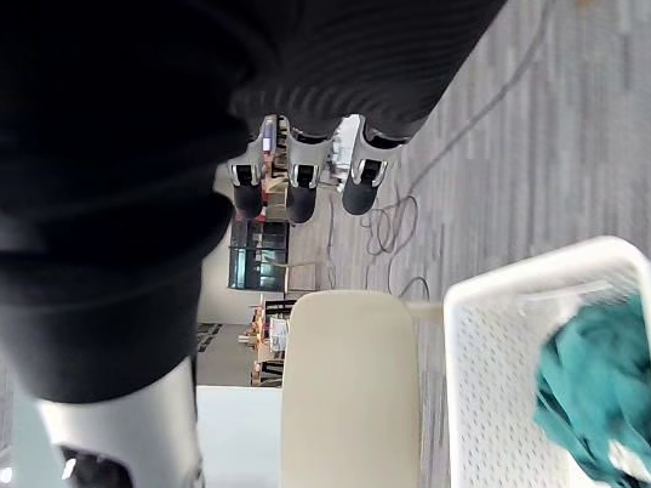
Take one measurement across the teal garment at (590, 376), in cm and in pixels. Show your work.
True span ≈ 15.2 cm
Opposite edges: (581, 309), (605, 481)
Apparent span = sqrt((605 - 581)^2 + (481 - 309)^2) = 174 px
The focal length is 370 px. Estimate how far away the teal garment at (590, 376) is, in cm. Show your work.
Distance from the camera = focal length * true span / apparent span = 370 * 15.2 / 174 = 32.3 cm
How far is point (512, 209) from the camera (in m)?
1.18
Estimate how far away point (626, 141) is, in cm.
79.9
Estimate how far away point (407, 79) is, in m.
0.08
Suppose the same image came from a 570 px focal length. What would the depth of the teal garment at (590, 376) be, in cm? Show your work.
Distance from the camera = focal length * true span / apparent span = 570 * 15.2 / 174 = 49.8 cm
